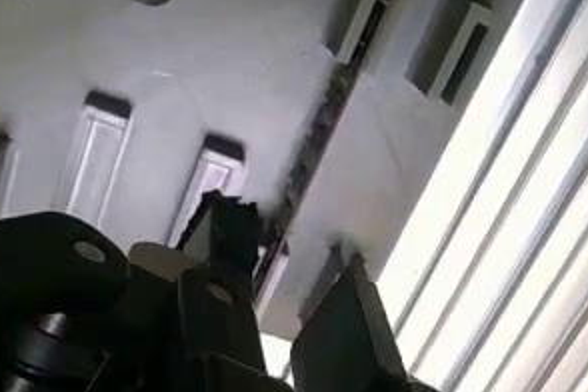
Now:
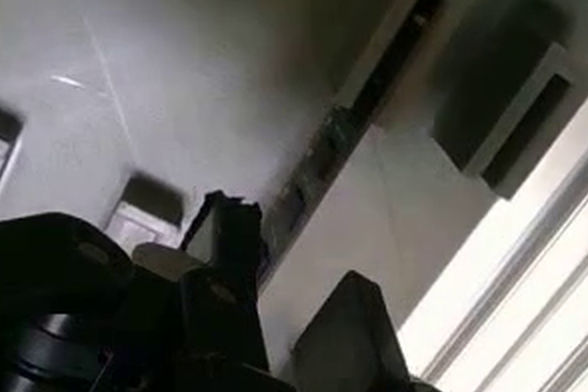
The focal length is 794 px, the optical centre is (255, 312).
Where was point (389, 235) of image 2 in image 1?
[388, 152]
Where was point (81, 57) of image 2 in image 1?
[167, 55]
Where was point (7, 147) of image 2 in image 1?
[125, 122]
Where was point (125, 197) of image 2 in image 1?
[205, 147]
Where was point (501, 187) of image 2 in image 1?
[455, 103]
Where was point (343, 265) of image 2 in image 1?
[358, 178]
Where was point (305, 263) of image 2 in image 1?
[332, 179]
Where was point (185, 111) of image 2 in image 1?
[238, 83]
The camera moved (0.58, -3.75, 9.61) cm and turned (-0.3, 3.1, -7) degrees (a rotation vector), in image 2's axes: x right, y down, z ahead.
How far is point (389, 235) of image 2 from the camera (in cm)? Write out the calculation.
Same point in image 1: (388, 152)
Lens distortion: small
Without the rotation = (388, 152) rotated by (0.3, -3.1, 7) degrees = (363, 164)
Disparity in y = 164 - 235 = -71 px
Pixels from centre = 164 - 312 = -148 px
Depth = (focal length * move down - pixels from centre * move ahead) / disparity = (794 * (-3.75) - (-148) * 9.61) / (-71) = (-2977.5 - (-1422.28)) / (-71) = -1555.22 / (-71) = 21.9 cm
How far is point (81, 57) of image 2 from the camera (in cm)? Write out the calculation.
Same point in image 1: (167, 55)
Lens distortion: small
Without the rotation = (167, 55) rotated by (0.3, -3.1, 7) degrees = (156, 37)
Disparity in x = 156 - 81 = 75 px
Pixels from centre = 156 - 255 = -99 px
Depth = (focal length * move right - pixels from centre * move ahead) / disparity = (794 * 0.58 - (-99) * 9.61) / 75 = (460.52 - (-951.39)) / 75 = 1411.91 / 75 = 18.8 cm
